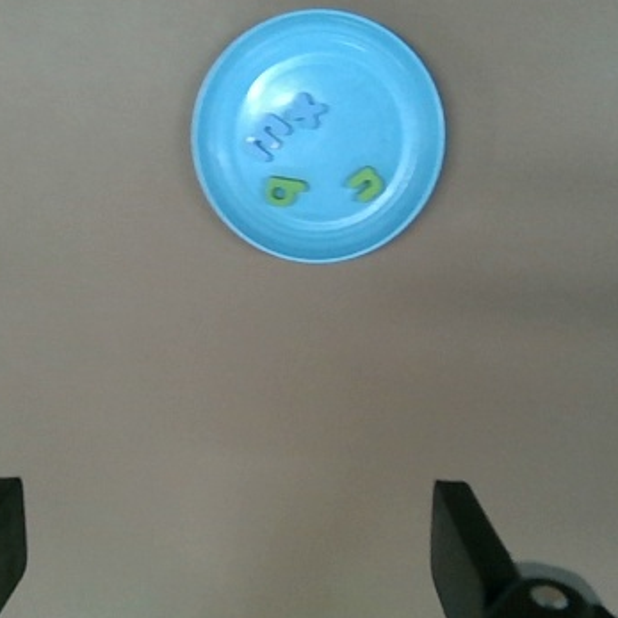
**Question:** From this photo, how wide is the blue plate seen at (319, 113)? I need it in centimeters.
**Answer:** Around 20.0 cm

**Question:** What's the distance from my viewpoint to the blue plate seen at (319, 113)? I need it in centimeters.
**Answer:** Around 56.0 cm

